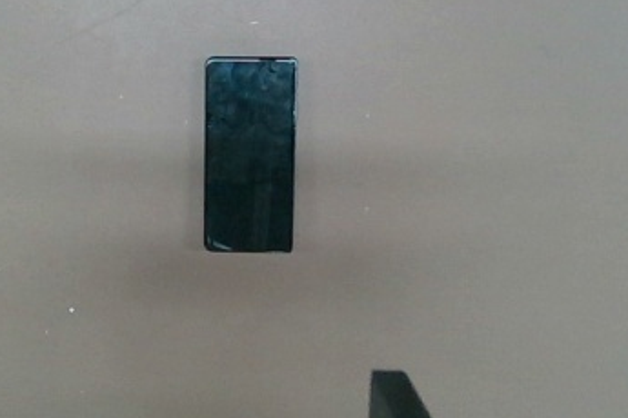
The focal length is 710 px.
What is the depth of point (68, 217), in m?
0.57
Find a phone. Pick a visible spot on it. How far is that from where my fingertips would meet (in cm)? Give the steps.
Where the fingertips would meet: at (169, 386), depth ≈ 16.4 cm
Phone: at (250, 135), depth ≈ 55.6 cm
Forward = object depth − fingertip depth = 55.6 − 16.4 = 39.2 cm
Right of the fingertips ≈ 3.8 cm
Down from the fingertips ≈ -5.6 cm
Distance = √(forward² + right² + down²) = √(39.2² + 3.8² + (-5.6)²) = 39.8 cm
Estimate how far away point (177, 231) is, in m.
0.57
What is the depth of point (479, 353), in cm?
58.5
